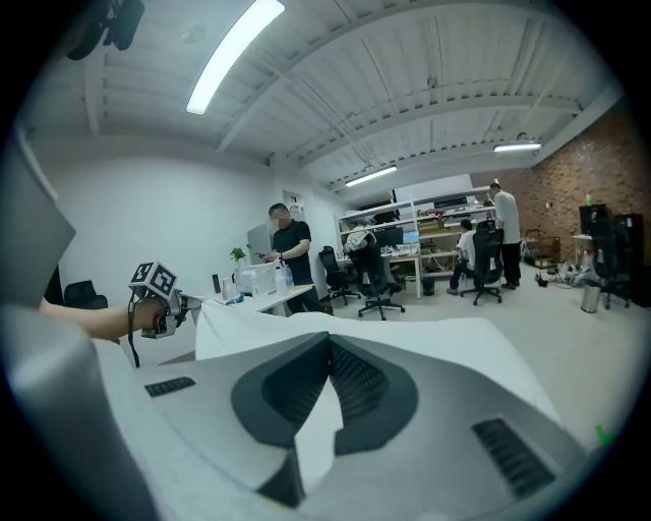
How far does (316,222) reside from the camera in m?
2.931

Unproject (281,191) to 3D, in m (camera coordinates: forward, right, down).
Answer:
(2.259, -0.755, -1.074)

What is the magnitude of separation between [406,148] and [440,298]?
2852 millimetres

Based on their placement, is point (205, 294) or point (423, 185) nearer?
point (205, 294)

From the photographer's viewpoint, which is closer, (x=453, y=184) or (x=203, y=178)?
(x=203, y=178)

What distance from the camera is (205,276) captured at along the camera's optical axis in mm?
1455

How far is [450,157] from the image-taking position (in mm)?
2331

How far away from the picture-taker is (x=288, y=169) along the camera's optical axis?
2408mm

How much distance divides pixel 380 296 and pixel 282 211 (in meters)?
1.954

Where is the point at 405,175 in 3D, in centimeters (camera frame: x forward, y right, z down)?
(325.3, 189.2, -206.1)

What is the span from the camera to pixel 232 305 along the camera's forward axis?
97.8 centimetres

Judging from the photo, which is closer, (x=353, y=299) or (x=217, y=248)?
(x=217, y=248)

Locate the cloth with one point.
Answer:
[407, 341]

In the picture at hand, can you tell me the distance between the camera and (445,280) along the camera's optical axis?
8.800 ft

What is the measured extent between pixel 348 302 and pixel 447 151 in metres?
3.760

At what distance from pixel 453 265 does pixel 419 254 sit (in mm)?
837

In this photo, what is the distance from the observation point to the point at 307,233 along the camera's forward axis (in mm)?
1445

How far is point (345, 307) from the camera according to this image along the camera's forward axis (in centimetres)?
249.0
